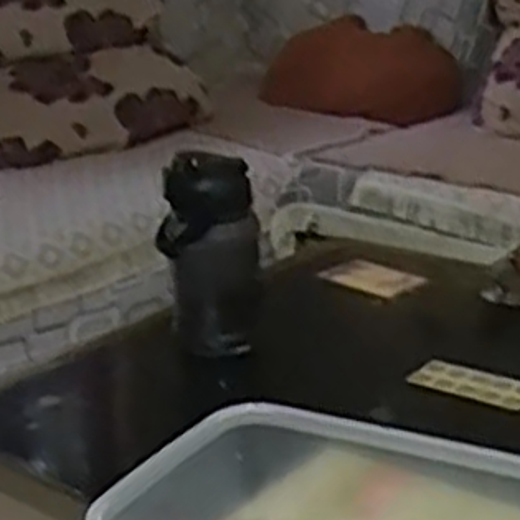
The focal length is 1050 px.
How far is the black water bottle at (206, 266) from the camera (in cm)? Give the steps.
Endpoints: (208, 151), (206, 357)
Actual size ≈ 22.4 cm
Apparent size = √((208 - 206)² + (357 - 151)²) = 206 px
Distance from the camera = focal length × actual size / apparent size = 1050 × 22.4 / 206 = 114.2 cm
